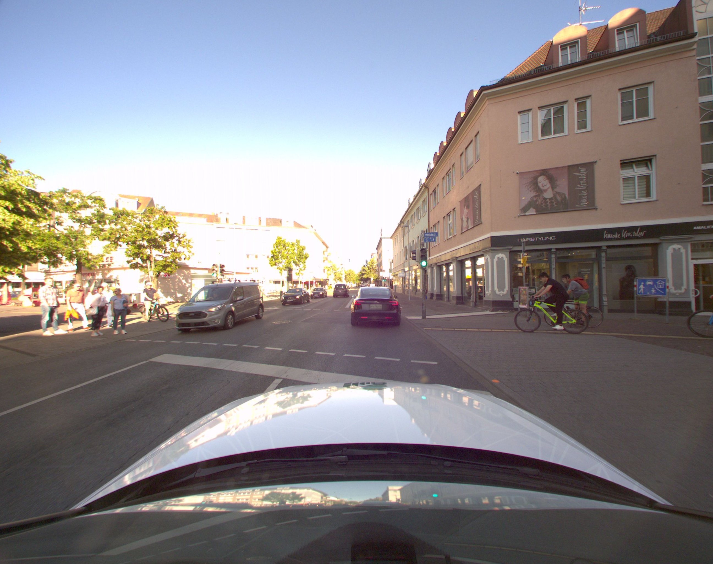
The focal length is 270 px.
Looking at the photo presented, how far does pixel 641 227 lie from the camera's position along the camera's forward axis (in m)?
11.4

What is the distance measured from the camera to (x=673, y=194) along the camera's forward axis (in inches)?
436

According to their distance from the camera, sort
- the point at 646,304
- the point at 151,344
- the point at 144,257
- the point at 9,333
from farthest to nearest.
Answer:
the point at 144,257 → the point at 646,304 → the point at 9,333 → the point at 151,344

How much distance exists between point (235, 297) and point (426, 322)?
816 centimetres

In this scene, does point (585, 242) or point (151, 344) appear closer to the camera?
point (151, 344)

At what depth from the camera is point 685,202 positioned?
1097 centimetres

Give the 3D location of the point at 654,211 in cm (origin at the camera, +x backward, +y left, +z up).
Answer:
(-1131, -1242, 288)

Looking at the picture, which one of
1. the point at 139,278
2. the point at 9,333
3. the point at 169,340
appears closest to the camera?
the point at 169,340

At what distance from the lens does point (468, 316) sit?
39.0 feet

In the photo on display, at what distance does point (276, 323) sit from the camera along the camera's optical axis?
11.3 m

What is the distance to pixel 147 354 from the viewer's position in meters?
6.65

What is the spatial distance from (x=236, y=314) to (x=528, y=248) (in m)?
13.5

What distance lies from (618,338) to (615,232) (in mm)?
7570

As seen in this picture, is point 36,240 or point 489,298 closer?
point 36,240

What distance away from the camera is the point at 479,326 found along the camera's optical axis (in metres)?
9.21

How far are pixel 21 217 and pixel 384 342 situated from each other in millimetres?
13050

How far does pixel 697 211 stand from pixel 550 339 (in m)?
10.6

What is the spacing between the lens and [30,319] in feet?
54.3

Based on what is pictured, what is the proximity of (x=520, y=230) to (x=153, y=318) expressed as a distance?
59.5ft

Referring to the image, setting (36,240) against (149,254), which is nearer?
(36,240)

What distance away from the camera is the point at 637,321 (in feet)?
30.9

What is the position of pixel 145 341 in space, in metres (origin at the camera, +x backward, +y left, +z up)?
(-8.88, 7.20, -1.99)

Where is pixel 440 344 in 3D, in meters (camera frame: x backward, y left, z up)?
(-6.67, -1.97, -1.57)
